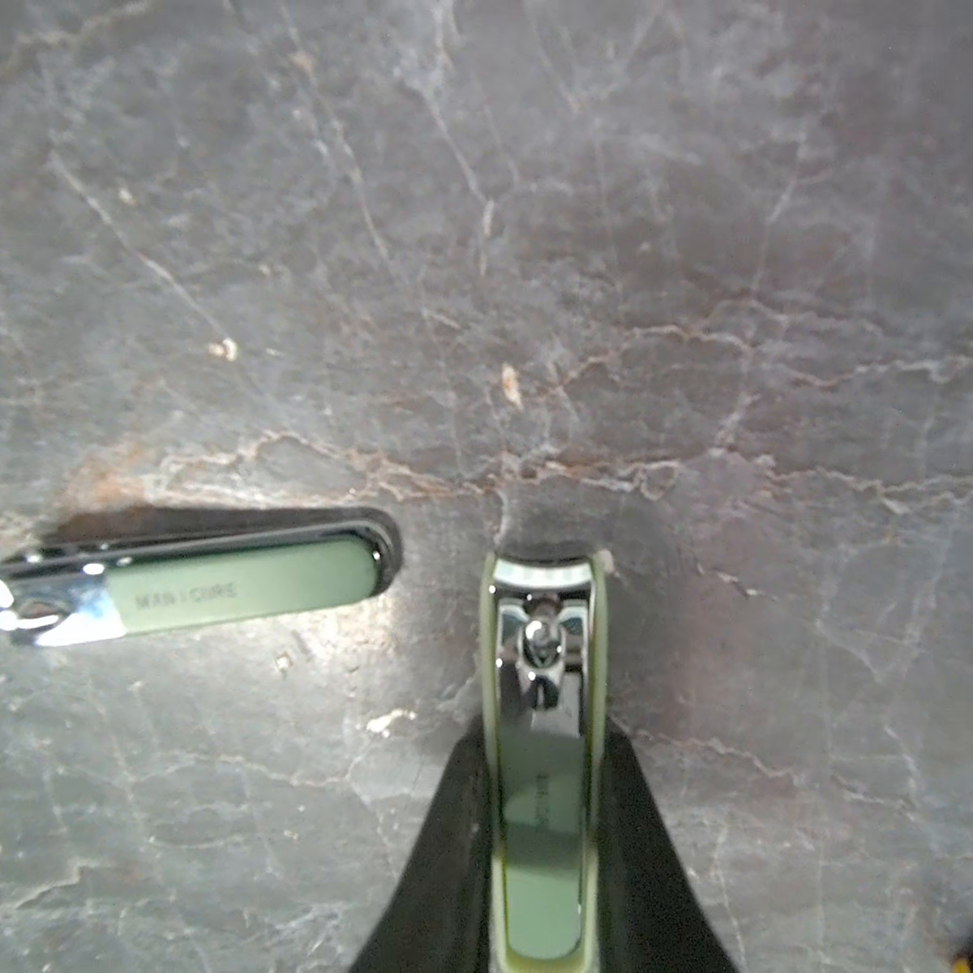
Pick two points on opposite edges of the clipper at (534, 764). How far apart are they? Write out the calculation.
True span ≈ 1.8 cm
Opposite edges: (489, 764), (600, 765)
Span in the image = sqrt((600 - 489)^2 + (765 - 764)^2) = 111 px
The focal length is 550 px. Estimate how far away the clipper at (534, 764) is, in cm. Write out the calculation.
Depth = focal length * true span / span in the image = 550 * 1.8 / 111 = 8.9 cm
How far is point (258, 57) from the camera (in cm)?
7.0
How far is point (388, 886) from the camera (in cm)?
10.7
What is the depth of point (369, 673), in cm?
9.4
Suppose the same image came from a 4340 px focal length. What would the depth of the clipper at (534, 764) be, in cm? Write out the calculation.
Depth = focal length * true span / span in the image = 4340 * 1.8 / 111 = 70.4 cm
